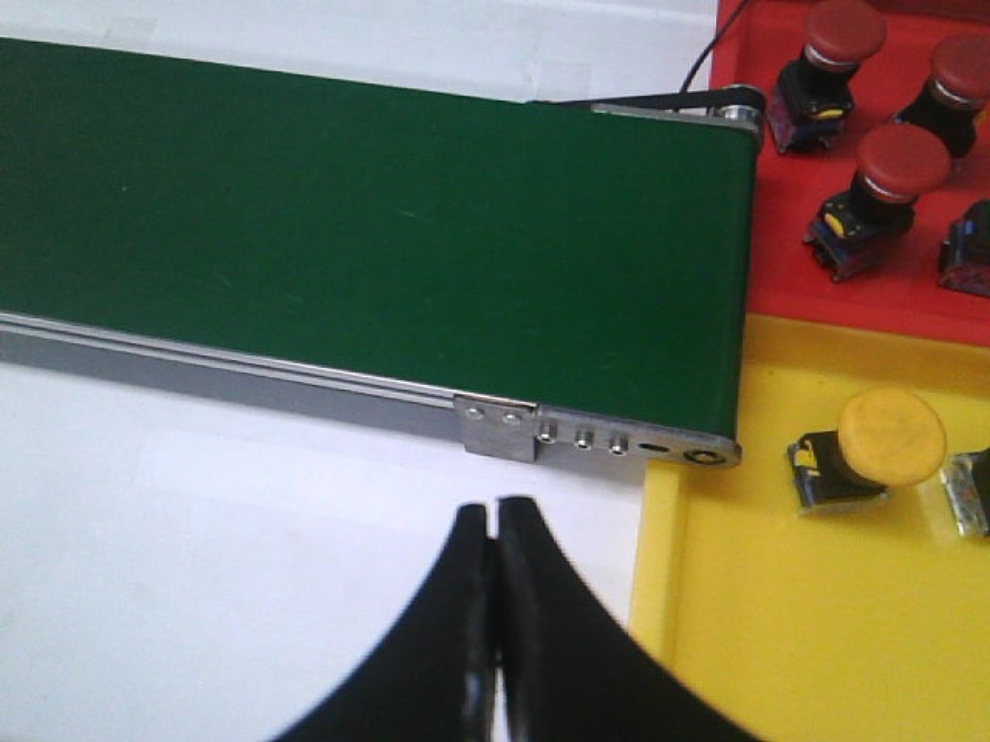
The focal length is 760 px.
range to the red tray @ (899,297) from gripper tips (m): 0.34
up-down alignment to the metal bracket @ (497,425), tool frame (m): 0.07 down
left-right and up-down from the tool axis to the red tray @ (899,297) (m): 0.20 to the right; 0.04 down
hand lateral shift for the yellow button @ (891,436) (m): 0.14 to the right
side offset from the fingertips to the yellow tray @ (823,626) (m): 0.14 to the right
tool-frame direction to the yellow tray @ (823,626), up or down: down
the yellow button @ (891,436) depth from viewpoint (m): 0.28
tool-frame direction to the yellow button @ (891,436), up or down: down
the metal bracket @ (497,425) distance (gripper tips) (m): 0.20
